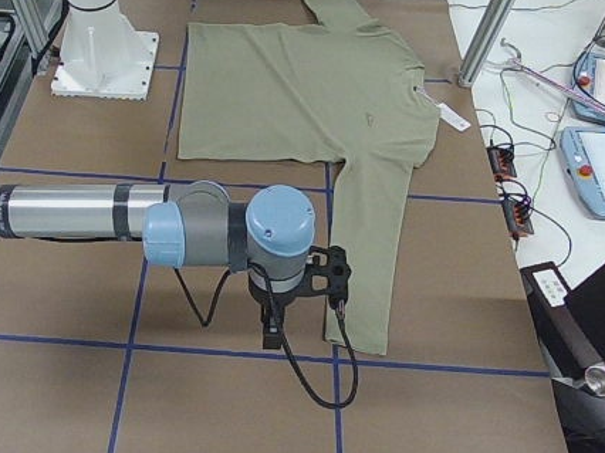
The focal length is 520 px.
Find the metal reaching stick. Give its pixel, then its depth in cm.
(538, 80), 160.5 cm
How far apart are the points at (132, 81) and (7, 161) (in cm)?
38.7
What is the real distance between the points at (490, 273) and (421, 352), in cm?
25.1
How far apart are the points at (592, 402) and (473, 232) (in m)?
0.39
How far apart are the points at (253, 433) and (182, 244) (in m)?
0.51
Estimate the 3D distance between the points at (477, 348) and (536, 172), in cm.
61.2
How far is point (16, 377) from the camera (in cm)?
98.5
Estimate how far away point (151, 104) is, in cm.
140.1
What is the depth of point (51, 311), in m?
1.06
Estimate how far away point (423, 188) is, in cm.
124.3
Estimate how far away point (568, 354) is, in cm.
106.9
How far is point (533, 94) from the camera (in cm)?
157.2
